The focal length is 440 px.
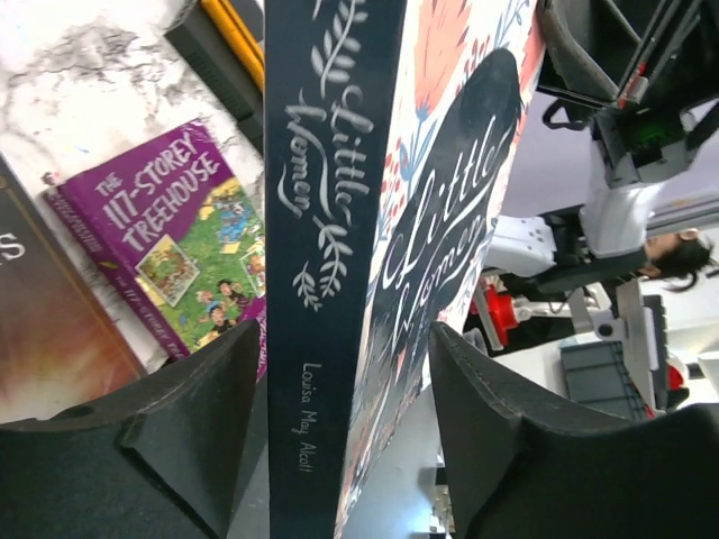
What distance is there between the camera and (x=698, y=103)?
11.09 inches

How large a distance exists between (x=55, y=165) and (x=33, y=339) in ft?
0.38

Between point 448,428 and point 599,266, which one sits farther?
point 599,266

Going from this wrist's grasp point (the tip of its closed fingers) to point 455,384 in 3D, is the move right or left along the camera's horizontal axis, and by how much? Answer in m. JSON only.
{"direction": "right", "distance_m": 0.027}

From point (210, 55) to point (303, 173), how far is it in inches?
16.03

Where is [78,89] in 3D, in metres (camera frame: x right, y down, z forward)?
(-0.201, -0.131, 0.306)

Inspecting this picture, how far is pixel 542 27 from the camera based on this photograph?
0.508 feet

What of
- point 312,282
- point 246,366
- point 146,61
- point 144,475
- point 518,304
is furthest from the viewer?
point 518,304

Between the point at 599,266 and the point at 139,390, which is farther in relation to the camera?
the point at 599,266

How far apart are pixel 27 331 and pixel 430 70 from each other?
0.827 ft

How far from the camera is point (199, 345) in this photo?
0.32 m

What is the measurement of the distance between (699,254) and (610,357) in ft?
4.41

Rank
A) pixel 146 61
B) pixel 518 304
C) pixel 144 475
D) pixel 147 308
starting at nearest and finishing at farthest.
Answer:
pixel 144 475 < pixel 147 308 < pixel 146 61 < pixel 518 304

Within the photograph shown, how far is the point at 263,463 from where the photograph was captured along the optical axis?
382 mm

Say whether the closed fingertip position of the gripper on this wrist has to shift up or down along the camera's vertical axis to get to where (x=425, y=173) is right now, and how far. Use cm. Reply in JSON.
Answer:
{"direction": "up", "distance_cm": 4.2}

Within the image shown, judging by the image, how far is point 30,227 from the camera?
0.792 ft

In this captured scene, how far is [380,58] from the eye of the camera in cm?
6.8

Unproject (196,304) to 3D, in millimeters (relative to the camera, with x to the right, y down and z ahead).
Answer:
(-124, 22, 326)

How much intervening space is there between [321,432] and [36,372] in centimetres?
20.1

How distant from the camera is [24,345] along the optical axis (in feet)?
0.75

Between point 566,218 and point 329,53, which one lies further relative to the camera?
point 566,218

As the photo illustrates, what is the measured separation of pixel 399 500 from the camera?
598 millimetres

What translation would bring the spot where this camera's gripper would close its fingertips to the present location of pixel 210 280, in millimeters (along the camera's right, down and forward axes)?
(-112, -15, 193)

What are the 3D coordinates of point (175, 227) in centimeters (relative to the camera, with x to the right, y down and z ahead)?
(-13.8, -3.5, 32.3)

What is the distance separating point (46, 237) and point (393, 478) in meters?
0.51

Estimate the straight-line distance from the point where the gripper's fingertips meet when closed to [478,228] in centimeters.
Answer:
7.0

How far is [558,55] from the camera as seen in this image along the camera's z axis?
6.61 inches
